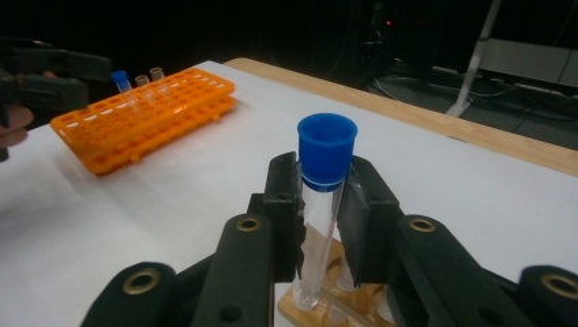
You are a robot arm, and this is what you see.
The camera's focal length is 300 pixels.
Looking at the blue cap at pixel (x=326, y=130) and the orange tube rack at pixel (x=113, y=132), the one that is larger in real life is the orange tube rack.
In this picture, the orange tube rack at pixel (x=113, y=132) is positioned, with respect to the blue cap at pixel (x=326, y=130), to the left.
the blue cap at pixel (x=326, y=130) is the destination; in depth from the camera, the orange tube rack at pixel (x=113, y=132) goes closer
